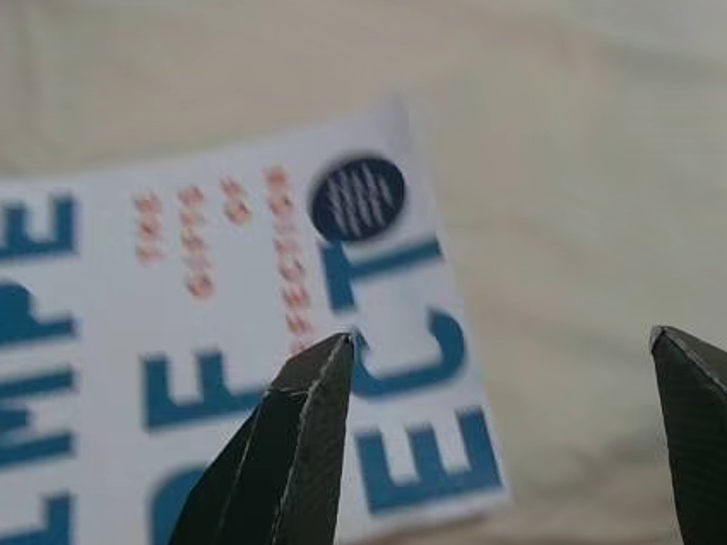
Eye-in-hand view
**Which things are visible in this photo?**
A white book with blue and orange lettering, a pale cream surface, and two dark gripper fingers are visible.

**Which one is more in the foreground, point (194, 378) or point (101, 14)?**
point (194, 378)

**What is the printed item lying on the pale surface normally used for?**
It is a book, which is normally used for reading.

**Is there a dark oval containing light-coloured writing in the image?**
Yes, a dark oval with light-coloured writing is present.

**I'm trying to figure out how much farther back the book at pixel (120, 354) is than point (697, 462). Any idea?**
about 132 mm

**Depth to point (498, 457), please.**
about 203 mm

